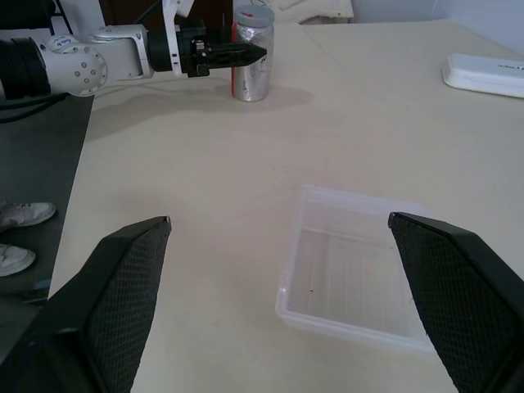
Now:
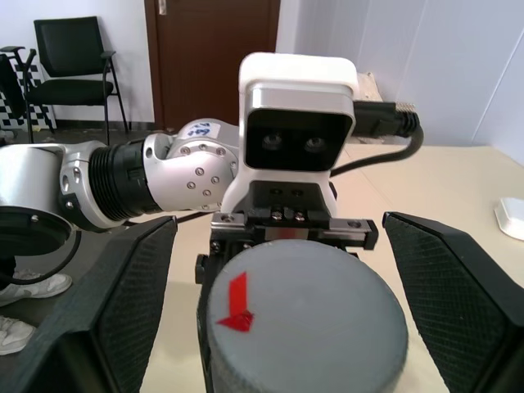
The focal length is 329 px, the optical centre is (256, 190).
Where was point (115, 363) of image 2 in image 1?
on the gripper
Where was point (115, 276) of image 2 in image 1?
on the gripper
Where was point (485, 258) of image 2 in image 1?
on the gripper
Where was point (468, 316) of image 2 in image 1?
on the gripper
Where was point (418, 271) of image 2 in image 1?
on the gripper
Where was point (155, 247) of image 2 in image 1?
on the gripper
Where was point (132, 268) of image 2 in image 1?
on the gripper
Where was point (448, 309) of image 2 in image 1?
on the gripper
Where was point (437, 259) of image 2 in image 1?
on the gripper
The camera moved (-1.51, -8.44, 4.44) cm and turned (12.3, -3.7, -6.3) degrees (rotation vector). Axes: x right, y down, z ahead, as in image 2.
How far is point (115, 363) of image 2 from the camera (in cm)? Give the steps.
Same point in image 1: it moves with the camera, so can't triangulate
Depth ≈ 6.0 cm
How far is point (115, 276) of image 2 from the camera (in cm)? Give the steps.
Same point in image 1: it moves with the camera, so can't triangulate
Depth ≈ 6.4 cm
